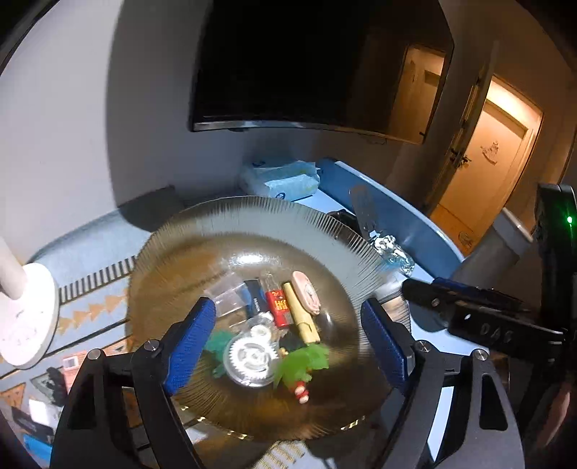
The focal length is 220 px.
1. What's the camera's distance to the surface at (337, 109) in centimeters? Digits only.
30.8
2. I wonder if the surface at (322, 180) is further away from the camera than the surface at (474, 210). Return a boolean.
False
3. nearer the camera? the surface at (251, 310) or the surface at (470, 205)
surface at (251, 310)
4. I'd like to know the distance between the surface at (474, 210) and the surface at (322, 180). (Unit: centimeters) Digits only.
342.2
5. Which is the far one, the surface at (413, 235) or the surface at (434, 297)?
surface at (413, 235)
